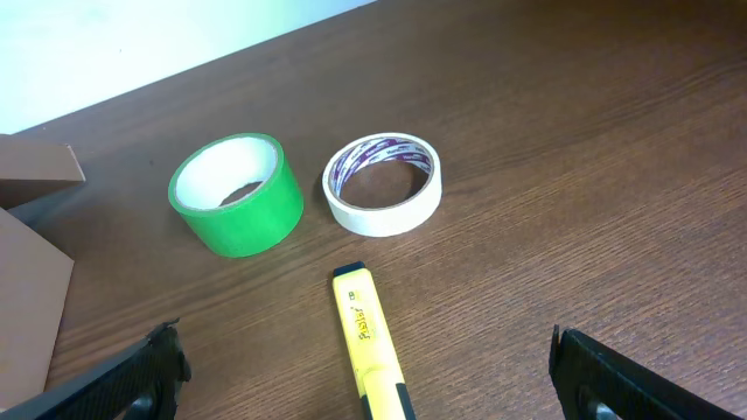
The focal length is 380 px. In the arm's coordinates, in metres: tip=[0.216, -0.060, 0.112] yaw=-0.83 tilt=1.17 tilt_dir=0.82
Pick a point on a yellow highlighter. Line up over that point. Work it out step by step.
Yellow highlighter: at (368, 340)
Where the gripper would land: below the picture
Error right in the picture ~ -0.022 m
Error up in the picture ~ 0.050 m
Picture right, in the arm's axes = (cos(yaw), sin(yaw)) = (cos(-0.83), sin(-0.83)) = (0.675, -0.738)
Picture up, in the arm's axes = (-sin(yaw), cos(yaw)) = (0.738, 0.675)
Move = error right * picture right + error up * picture up = -0.022 * (0.675, -0.738) + 0.050 * (0.738, 0.675) = (0.022, 0.050) m
New position = tip + move = (0.216, -0.060) + (0.022, 0.050) = (0.238, -0.010) m
Length of the move = sqrt(0.022**2 + 0.050**2) = 0.055 m
Lined up already (within 0.02 m)? 0.055 >= 0.02, so no
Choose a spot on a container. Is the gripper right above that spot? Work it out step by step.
Container: at (29, 293)
Where the gripper would land: below the picture
Error right in the picture ~ -0.265 m
Error up in the picture ~ 0.094 m
Picture right, in the arm's axes = (cos(yaw), sin(yaw)) = (cos(-0.83), sin(-0.83)) = (0.675, -0.738)
Picture up, in the arm's axes = (-sin(yaw), cos(yaw)) = (0.738, 0.675)
Move = error right * picture right + error up * picture up = -0.265 * (0.675, -0.738) + 0.094 * (0.738, 0.675) = (-0.110, 0.259) m
New position = tip + move = (0.216, -0.060) + (-0.110, 0.259) = (0.106, 0.199) m
Length of the move = sqrt((-0.110)**2 + 0.259**2) = 0.281 m
Lined up (within 0.02 m)? 0.281 >= 0.02, so no
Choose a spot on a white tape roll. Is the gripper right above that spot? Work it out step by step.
White tape roll: at (384, 183)
Where the gripper would land: below the picture
Error right in the picture ~ -0.013 m
Error up in the picture ~ 0.188 m
Picture right, in the arm's axes = (cos(yaw), sin(yaw)) = (cos(-0.83), sin(-0.83)) = (0.675, -0.738)
Picture up, in the arm's axes = (-sin(yaw), cos(yaw)) = (0.738, 0.675)
Move = error right * picture right + error up * picture up = -0.013 * (0.675, -0.738) + 0.188 * (0.738, 0.675) = (0.130, 0.136) m
New position = tip + move = (0.216, -0.060) + (0.130, 0.136) = (0.346, 0.076) m
Length of the move = sqrt(0.130**2 + 0.136**2) = 0.188 m
Lined up (within 0.02 m)? 0.188 >= 0.02, so no
